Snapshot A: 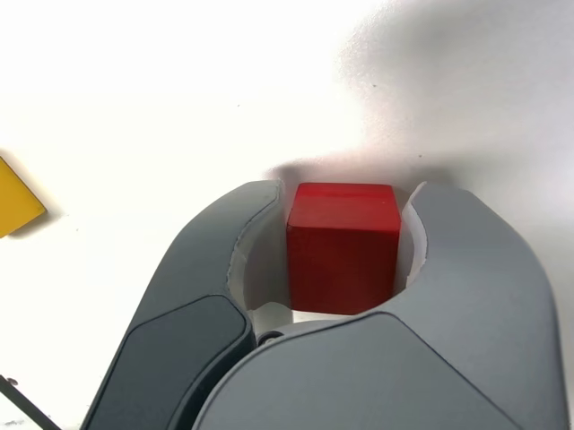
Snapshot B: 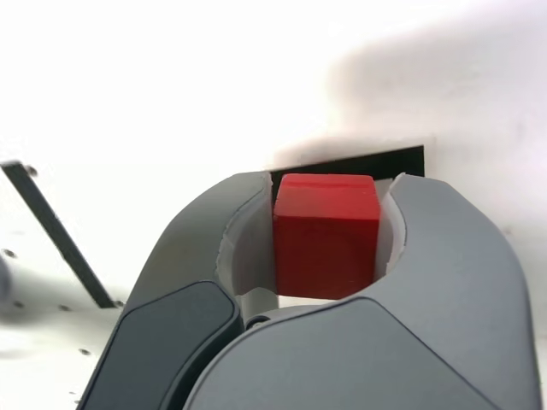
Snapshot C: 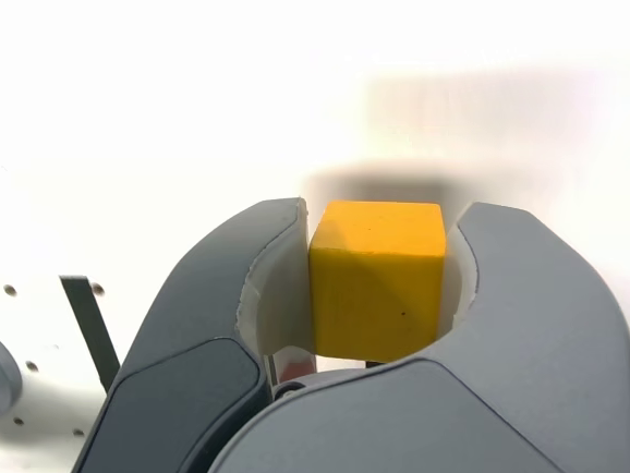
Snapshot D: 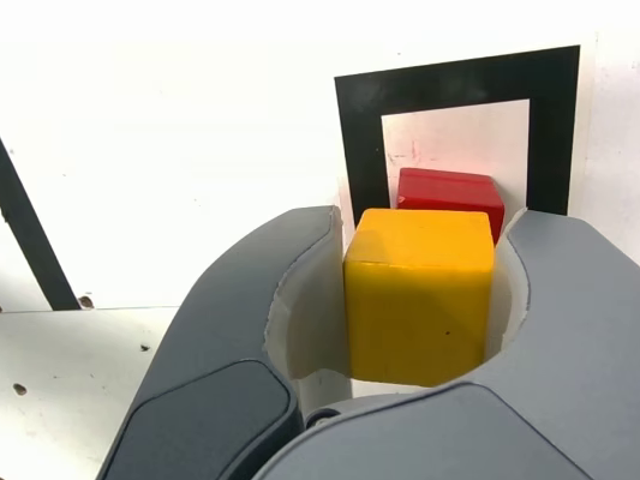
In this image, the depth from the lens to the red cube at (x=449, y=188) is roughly 0.187 meters.
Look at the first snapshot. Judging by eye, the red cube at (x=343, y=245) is 0.118 meters from the camera.
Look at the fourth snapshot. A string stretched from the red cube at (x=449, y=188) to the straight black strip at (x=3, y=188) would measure 0.228 meters.
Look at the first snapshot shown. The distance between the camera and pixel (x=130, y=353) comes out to 0.067 meters.
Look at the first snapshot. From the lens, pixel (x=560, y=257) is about 0.154 meters away.
